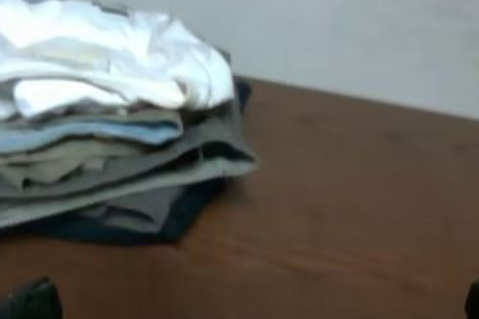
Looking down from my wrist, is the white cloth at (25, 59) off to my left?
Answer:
Yes.
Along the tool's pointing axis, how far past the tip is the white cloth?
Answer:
208 mm.
